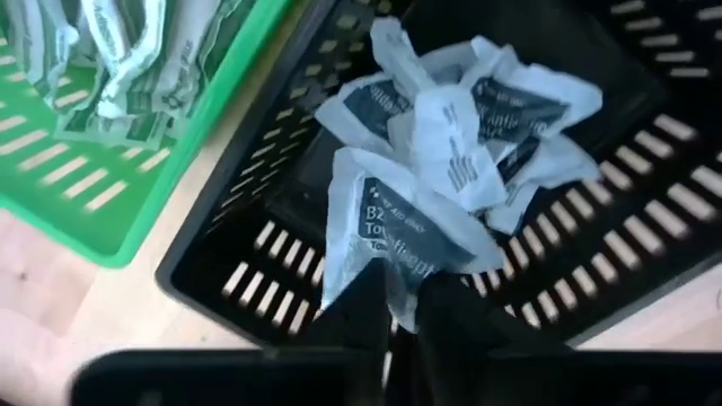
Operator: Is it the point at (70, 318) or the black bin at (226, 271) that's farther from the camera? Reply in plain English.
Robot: Of the pair the point at (70, 318) and the black bin at (226, 271), the one farther out is the point at (70, 318).
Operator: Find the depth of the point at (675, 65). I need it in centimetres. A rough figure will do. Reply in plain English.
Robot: The depth of the point at (675, 65) is 10 cm.
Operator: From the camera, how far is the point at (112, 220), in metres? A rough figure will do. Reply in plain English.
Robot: The distance from the camera to the point at (112, 220) is 0.11 m.
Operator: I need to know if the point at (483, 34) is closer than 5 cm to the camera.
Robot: No.
